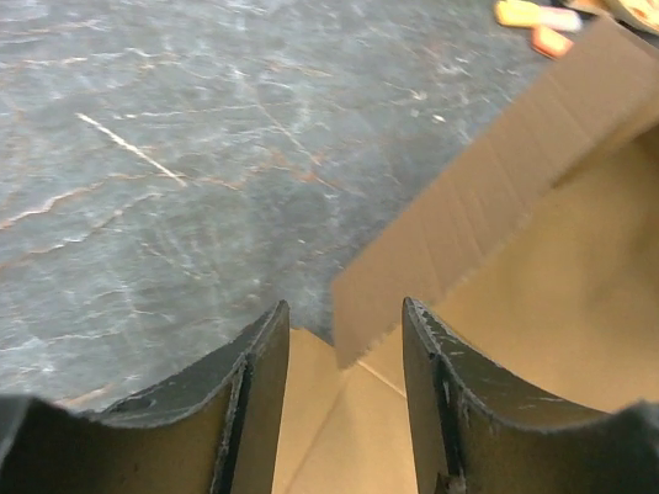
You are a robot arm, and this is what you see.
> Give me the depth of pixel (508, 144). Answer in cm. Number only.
19
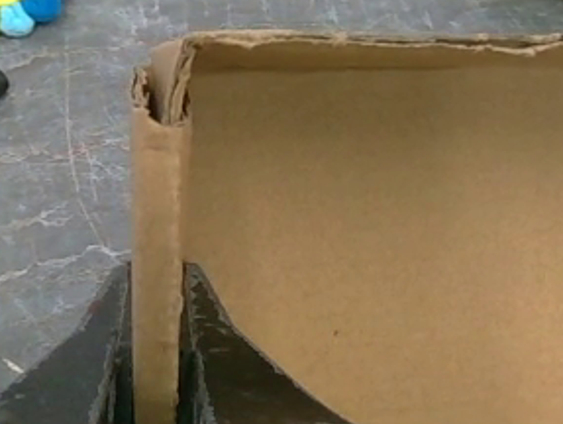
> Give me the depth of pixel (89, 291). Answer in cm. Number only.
28
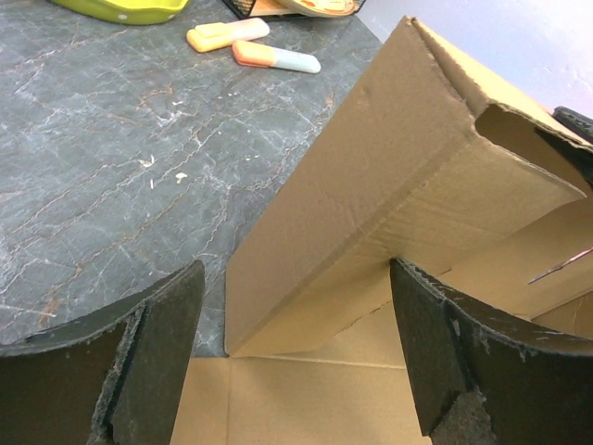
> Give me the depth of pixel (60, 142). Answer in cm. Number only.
23
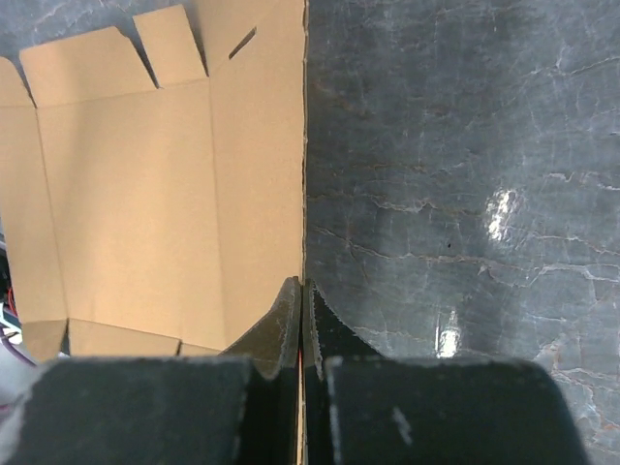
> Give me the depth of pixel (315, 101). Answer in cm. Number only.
30
